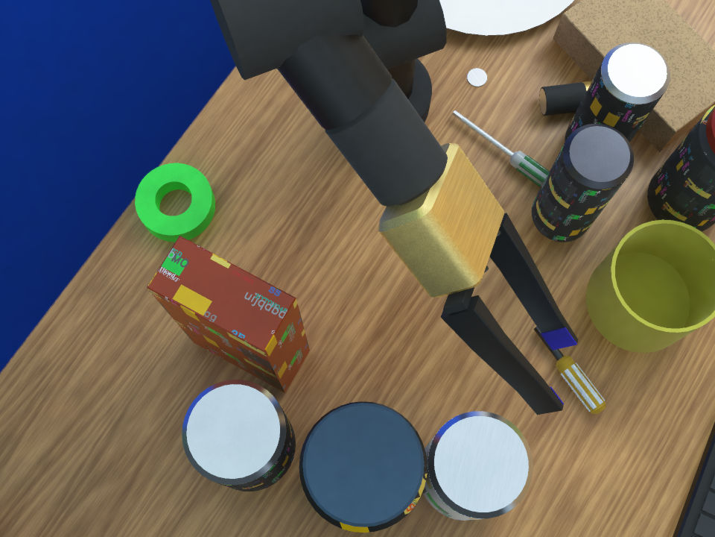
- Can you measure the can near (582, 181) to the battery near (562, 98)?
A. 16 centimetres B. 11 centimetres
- A
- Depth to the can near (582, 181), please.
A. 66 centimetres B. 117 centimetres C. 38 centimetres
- A
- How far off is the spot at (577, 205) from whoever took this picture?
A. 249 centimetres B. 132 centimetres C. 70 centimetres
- C
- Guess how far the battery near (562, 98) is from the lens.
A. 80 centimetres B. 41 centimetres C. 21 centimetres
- A
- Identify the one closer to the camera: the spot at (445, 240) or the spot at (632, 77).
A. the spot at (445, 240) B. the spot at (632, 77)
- A
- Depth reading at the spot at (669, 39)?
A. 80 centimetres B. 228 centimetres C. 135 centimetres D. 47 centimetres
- A
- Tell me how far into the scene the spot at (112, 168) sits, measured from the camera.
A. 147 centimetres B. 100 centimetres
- A
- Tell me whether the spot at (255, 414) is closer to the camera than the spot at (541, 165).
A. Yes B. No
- A
